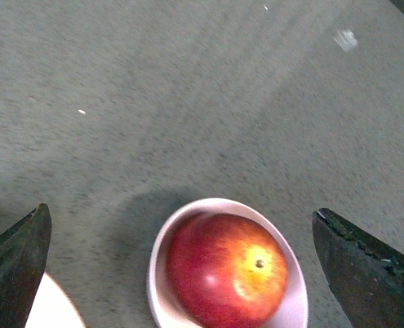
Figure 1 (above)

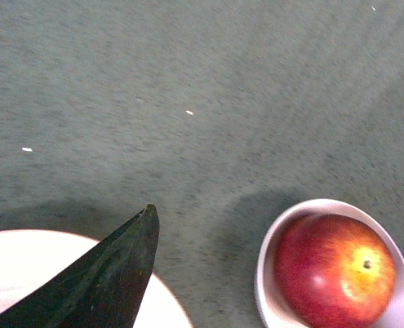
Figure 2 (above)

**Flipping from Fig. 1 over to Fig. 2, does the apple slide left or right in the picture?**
right

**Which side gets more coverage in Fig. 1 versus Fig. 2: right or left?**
right

